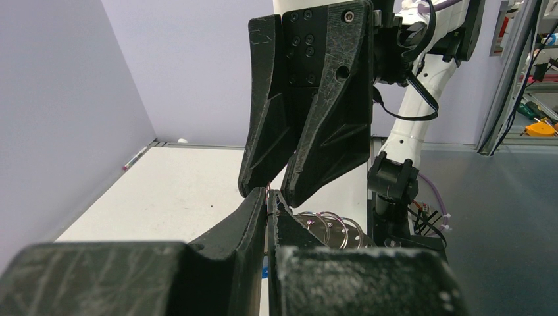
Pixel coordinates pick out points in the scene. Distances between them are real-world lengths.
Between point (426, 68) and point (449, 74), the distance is 40mm.
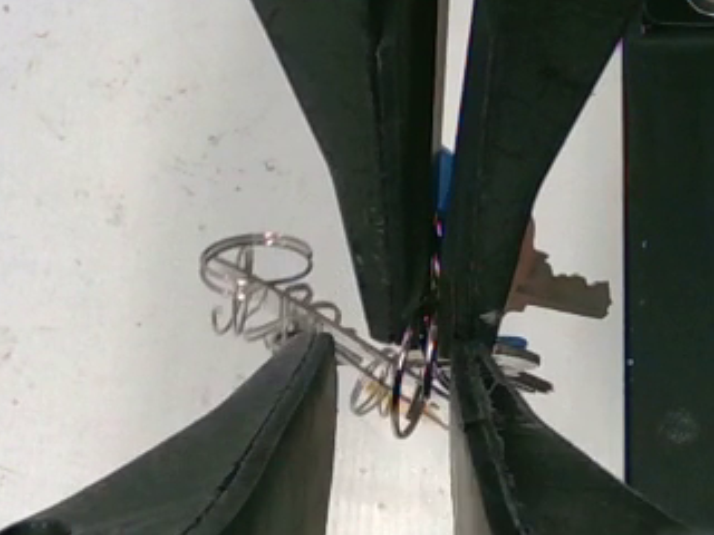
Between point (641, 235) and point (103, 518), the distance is 405mm.
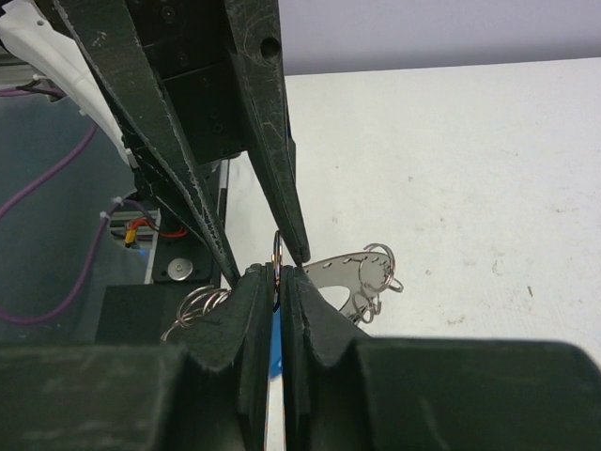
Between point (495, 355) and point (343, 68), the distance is 705mm.
